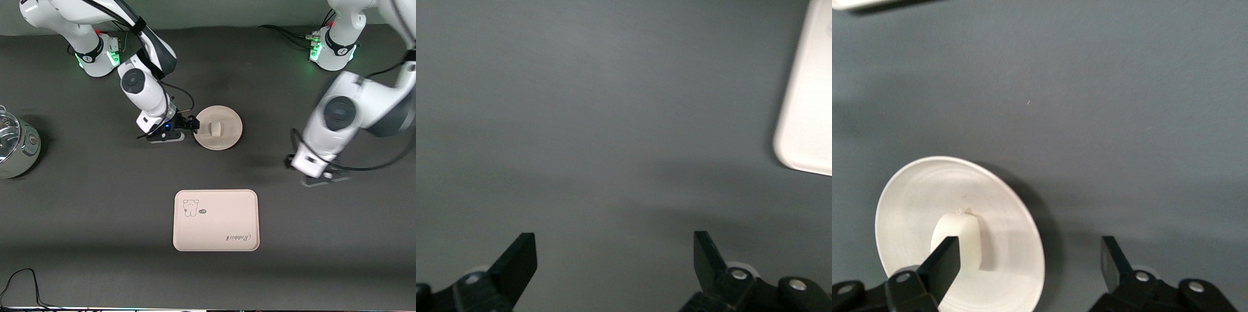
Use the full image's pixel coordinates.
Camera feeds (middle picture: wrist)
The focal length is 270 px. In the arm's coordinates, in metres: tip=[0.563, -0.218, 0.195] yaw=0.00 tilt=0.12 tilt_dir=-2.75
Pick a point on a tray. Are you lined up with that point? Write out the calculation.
Tray: pixel (823, 95)
Spot straight below the gripper: (642, 172)
Gap right in the picture ≈ 0.221 m
Gap up in the picture ≈ 0.099 m
Picture right, in the arm's axes = (cos(yaw), sin(yaw)) = (cos(0.00), sin(0.00)) = (1.000, 0.000)
Picture up, in the arm's axes = (-sin(yaw), cos(yaw)) = (0.000, 1.000)
Move = gap right · picture right + gap up · picture up = 0.221 · (1.000, 0.000) + 0.099 · (0.000, 1.000) = (0.221, 0.099) m
Target = tip + move = (0.563, -0.218) + (0.221, 0.099) = (0.784, -0.119) m
Distance to move = √(0.221² + 0.099²) = 0.242 m
Lined up (within 0.02 m)? 0.242 ≥ 0.02, so no
